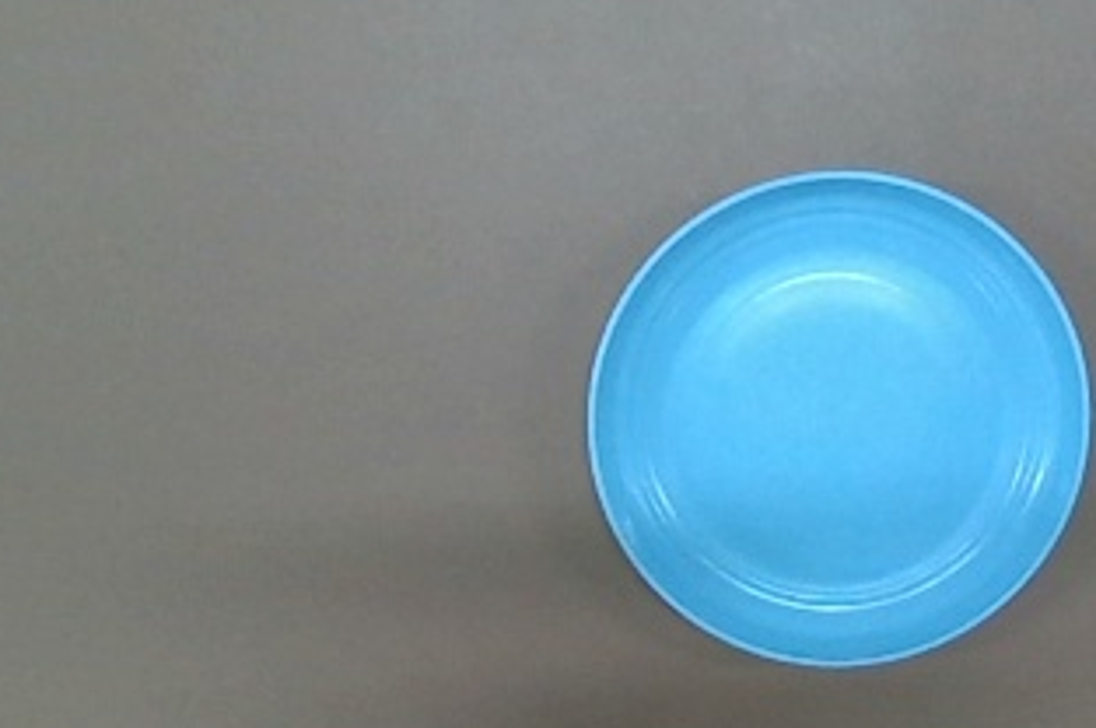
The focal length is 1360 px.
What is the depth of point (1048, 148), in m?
0.541
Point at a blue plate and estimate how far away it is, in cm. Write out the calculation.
Position in the image: (838, 404)
Edges: (590, 418), (1087, 418)
Size in pixels = 1087 - 590 = 497 px
Physical size ~ 19.5 cm
Distance from the camera = focal length * physical size / size in pixels = 1360 * 19.5 / 497 = 53.4 cm
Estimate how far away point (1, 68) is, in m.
0.535
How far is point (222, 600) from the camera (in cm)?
57.0
